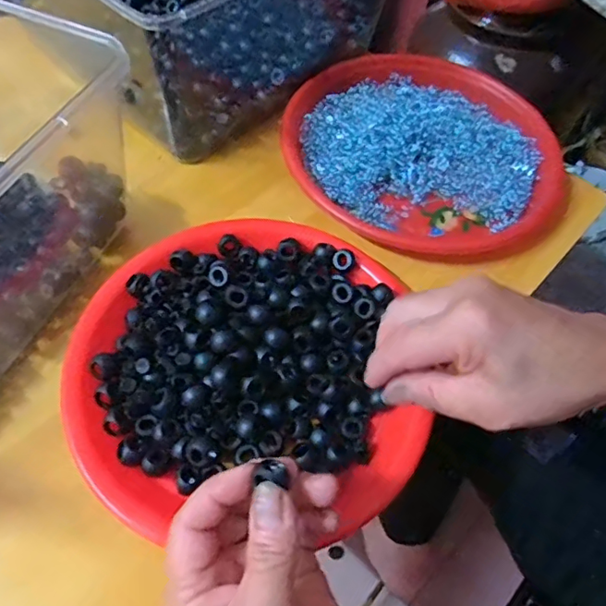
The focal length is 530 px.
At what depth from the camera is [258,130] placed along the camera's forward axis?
0.486 metres

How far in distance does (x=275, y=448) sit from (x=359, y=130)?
0.952 feet

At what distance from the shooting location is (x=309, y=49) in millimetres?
493

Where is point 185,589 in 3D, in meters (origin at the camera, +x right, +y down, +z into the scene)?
(-0.050, 0.122, 0.225)

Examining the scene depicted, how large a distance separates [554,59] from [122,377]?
0.997 m

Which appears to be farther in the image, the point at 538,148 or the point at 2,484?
the point at 538,148

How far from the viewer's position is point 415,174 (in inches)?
18.11

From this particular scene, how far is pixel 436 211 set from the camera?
452 millimetres

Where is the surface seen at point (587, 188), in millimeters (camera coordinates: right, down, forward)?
(254, -102, 472)

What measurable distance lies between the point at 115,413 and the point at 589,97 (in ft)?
3.620

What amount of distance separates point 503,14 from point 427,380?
0.942 m

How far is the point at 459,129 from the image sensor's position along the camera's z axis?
19.33 inches

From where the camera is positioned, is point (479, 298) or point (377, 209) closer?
point (479, 298)

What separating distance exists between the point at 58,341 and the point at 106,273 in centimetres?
6.6

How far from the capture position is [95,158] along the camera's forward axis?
491 mm

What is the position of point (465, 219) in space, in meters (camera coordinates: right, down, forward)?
(0.137, -0.070, 0.446)

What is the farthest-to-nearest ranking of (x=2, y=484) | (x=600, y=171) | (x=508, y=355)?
1. (x=600, y=171)
2. (x=2, y=484)
3. (x=508, y=355)

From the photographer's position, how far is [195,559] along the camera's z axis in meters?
0.229

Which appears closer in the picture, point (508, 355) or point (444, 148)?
point (508, 355)

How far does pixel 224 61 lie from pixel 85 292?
24.0 cm

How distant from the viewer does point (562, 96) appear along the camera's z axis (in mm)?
1083

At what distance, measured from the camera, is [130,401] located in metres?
0.327

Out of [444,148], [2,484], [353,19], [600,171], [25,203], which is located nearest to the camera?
[2,484]
